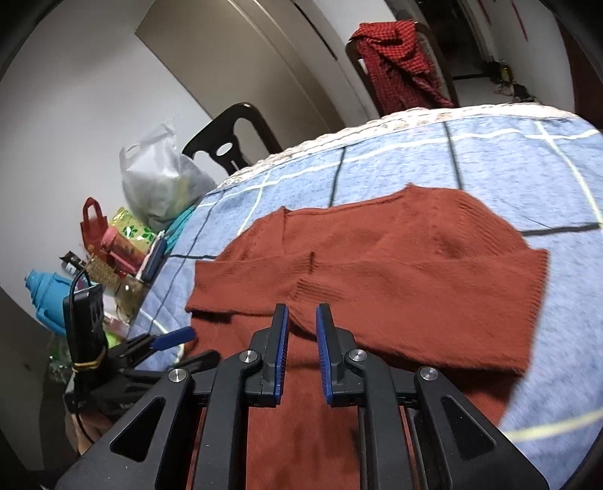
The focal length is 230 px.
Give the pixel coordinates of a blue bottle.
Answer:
(47, 294)

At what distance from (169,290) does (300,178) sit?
12.77 inches

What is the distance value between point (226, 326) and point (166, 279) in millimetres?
290

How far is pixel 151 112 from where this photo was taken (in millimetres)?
752

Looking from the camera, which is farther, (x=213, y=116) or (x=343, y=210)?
(x=213, y=116)

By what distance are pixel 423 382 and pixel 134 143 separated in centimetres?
88.1

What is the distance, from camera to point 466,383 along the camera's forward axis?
0.09 metres

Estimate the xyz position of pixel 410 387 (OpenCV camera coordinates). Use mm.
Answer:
(39, 47, 63)

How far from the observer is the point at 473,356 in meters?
0.09

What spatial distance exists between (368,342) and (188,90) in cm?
130.1

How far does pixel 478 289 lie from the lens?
11.3 cm

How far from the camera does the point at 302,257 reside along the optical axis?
0.769ft

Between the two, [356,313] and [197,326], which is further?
[197,326]

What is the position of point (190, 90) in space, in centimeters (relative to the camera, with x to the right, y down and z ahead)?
(-54.9, -81.6, 87.0)

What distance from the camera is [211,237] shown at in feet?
1.38

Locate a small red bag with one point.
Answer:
(92, 222)

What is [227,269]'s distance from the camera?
29.4 centimetres

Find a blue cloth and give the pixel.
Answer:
(509, 166)

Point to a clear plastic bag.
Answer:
(162, 181)

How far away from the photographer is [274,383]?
0.07m

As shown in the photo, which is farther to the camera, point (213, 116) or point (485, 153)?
point (213, 116)
